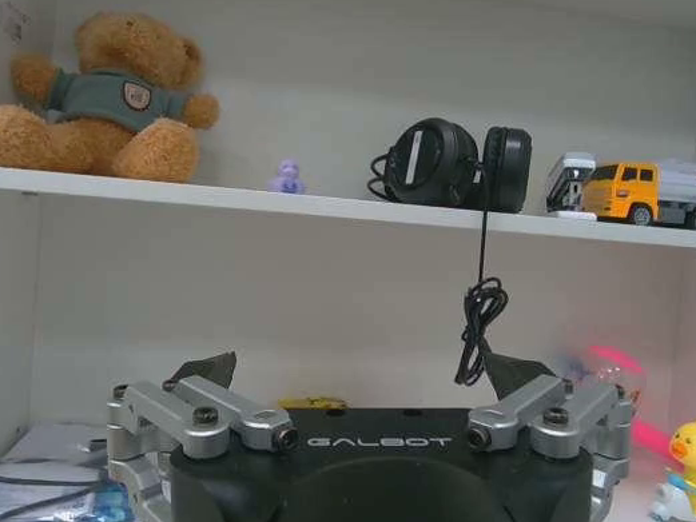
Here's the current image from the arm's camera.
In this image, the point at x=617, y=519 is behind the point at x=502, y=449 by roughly 495 mm.
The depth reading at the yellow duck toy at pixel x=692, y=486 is 621 mm.
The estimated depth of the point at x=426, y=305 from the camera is 772 mm.
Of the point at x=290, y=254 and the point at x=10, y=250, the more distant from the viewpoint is the point at x=290, y=254.
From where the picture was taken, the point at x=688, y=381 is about 827 mm away.
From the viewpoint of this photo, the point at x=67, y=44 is 656 mm away.
